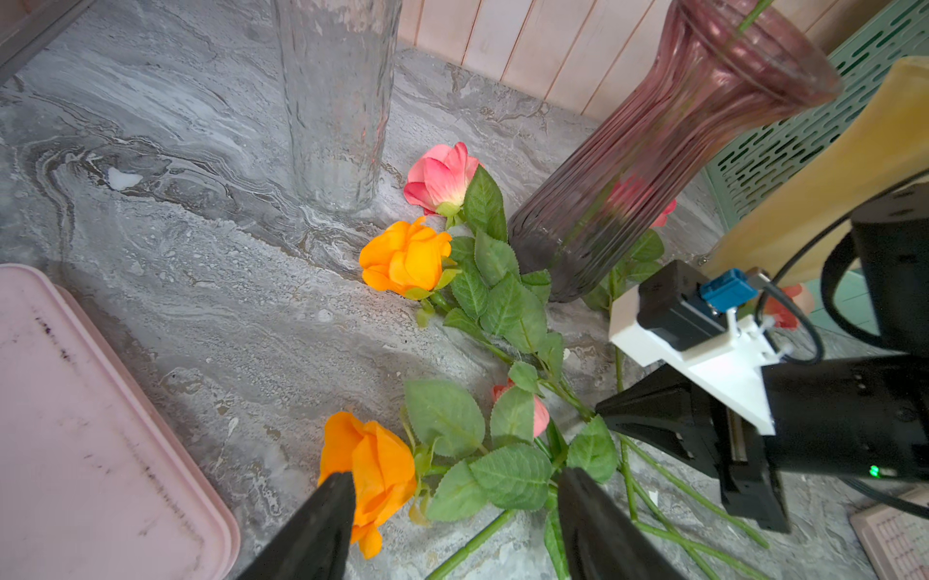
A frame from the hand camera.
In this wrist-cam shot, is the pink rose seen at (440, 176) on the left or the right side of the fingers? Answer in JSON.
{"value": "left"}
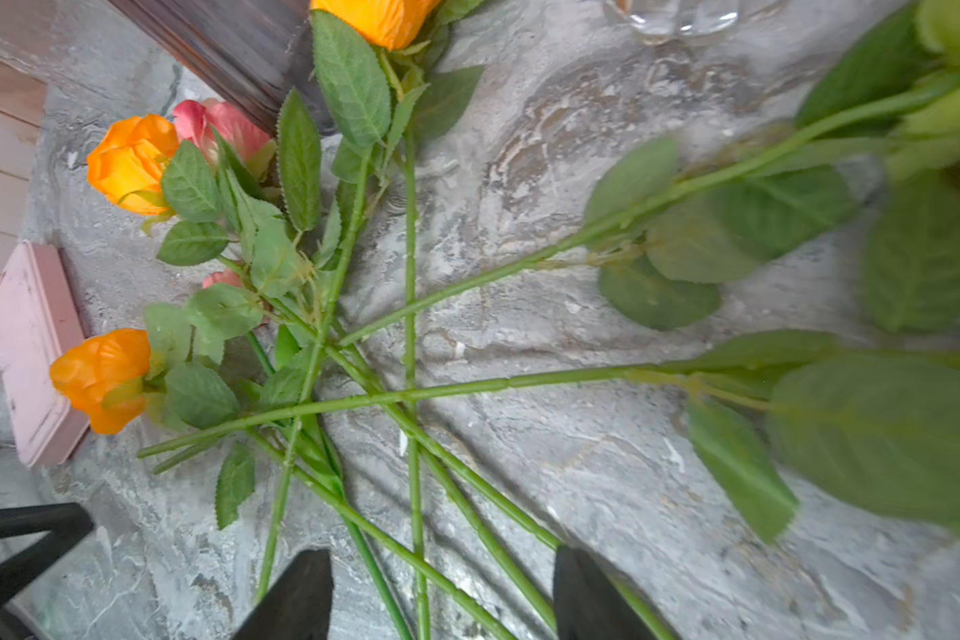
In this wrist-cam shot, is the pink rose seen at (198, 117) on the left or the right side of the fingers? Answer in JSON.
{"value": "left"}
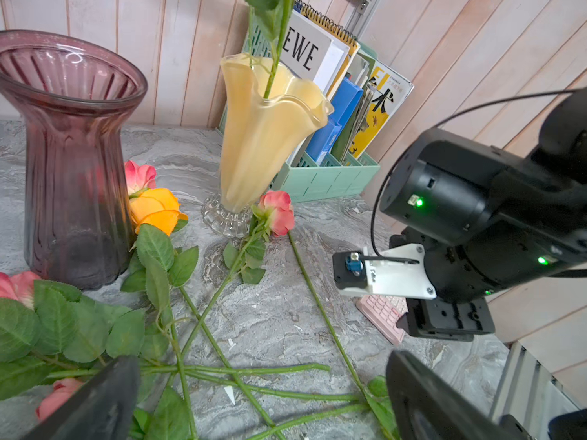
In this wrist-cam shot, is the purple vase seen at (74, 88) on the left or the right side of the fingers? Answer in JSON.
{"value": "left"}
